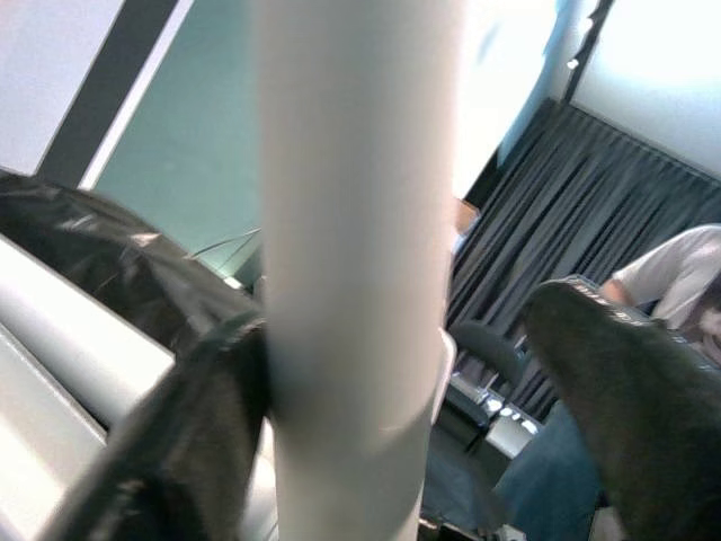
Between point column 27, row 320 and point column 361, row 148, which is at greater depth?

point column 27, row 320

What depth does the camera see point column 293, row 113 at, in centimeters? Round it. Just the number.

7

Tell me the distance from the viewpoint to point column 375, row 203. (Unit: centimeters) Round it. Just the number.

7

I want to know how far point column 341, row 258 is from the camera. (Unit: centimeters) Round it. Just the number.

7

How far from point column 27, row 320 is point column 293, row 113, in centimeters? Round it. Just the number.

22

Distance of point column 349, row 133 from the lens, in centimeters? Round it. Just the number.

6

